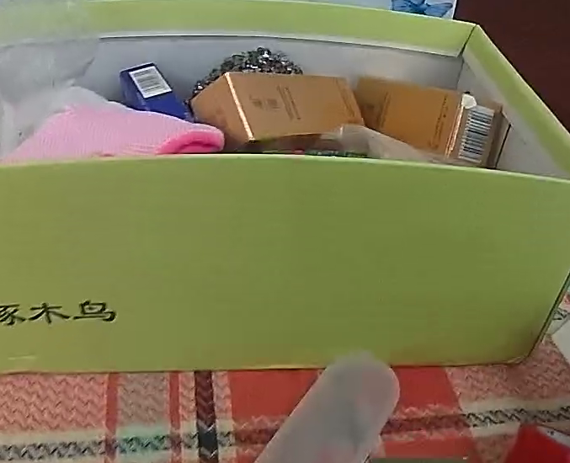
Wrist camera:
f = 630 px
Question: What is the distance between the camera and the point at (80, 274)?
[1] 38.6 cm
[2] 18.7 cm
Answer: 2

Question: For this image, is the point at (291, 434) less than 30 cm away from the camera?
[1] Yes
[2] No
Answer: 1

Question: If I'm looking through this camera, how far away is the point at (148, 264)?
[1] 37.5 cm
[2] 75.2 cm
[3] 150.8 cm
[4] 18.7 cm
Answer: 4

